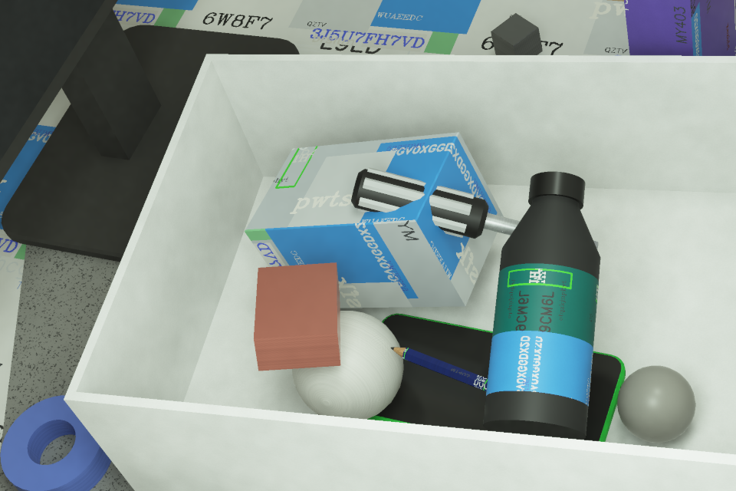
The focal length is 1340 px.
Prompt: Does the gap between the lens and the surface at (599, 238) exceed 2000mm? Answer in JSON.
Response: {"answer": false}

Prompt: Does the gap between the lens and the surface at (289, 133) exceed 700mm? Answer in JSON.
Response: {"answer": true}

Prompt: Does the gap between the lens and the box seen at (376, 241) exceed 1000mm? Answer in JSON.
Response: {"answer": false}

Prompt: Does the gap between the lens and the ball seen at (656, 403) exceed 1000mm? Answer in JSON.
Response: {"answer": false}

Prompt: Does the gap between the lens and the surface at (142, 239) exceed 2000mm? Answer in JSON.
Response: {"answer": false}

